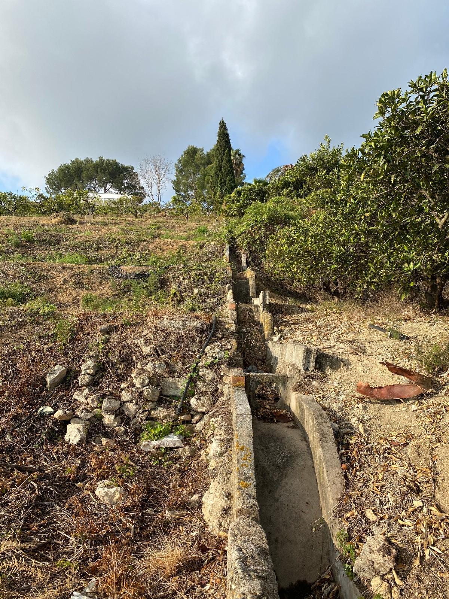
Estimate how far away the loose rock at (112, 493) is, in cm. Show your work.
Opposite edges: (97, 486), (123, 501)
Actual size ~ 33.8 cm
Apparent size = sqrt((123 - 97)**2 + (501 - 486)**2) = 30 px
Focal length ~ 310 px
Depth = focal length * actual size / apparent size = 310 * 33.8 / 30 = 349.3 cm
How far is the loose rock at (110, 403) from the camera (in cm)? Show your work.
Opposite edges: (102, 404), (120, 404)
Actual size ~ 25.7 cm
Apparent size = 120 - 102 = 18 px
Depth = focal length * actual size / apparent size = 310 * 25.7 / 18 = 442.6 cm
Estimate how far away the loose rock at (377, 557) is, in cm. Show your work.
Opposite edges: (370, 536), (370, 579)
Actual size ~ 30.6 cm
Apparent size = 579 - 536 = 43 px
Depth = focal length * actual size / apparent size = 310 * 30.6 / 43 = 220.6 cm
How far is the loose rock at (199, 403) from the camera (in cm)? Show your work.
Opposite edges: (190, 403), (212, 403)
Actual size ~ 32.7 cm
Apparent size = 212 - 190 = 22 px
Depth = focal length * actual size / apparent size = 310 * 32.7 / 22 = 460.8 cm
